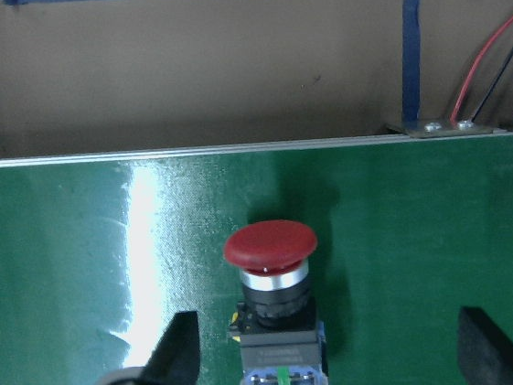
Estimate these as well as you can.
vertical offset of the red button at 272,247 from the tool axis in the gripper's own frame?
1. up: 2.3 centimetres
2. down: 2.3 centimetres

1

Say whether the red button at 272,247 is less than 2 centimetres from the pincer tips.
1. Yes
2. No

2

